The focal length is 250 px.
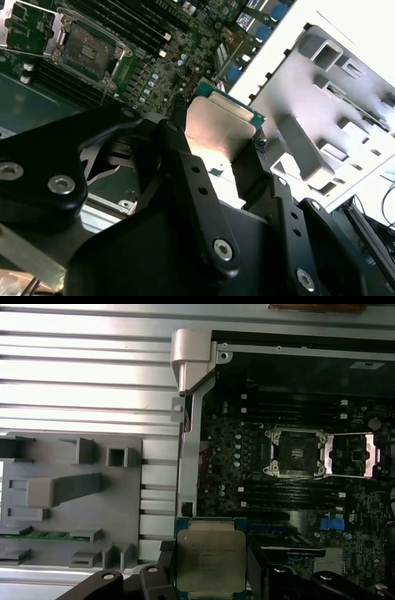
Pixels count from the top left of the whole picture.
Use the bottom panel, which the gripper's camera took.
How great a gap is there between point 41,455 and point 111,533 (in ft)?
0.550

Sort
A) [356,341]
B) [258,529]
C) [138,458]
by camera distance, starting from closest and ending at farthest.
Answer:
1. [356,341]
2. [258,529]
3. [138,458]

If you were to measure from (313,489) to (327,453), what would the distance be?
0.057m

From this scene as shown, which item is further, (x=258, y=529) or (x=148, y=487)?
(x=148, y=487)

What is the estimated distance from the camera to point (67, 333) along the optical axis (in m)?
0.399

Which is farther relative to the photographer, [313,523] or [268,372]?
[313,523]

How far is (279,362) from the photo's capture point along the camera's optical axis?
24.6cm

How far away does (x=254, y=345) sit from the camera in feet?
0.731

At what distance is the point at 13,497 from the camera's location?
38.1 centimetres

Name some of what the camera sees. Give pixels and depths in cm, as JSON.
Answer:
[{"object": "cpu", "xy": [211, 559], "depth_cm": 15.0}]

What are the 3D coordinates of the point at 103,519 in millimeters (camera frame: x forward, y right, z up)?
(382, -146, -103)

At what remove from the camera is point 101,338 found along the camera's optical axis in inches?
15.71

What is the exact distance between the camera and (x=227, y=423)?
0.371 meters

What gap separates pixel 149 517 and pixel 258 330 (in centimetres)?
35.1

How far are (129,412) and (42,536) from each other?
8.97 inches

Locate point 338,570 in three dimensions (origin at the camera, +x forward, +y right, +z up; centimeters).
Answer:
(36.4, 21.3, -17.4)

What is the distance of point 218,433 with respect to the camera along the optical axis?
1.216ft

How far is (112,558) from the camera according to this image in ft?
1.179
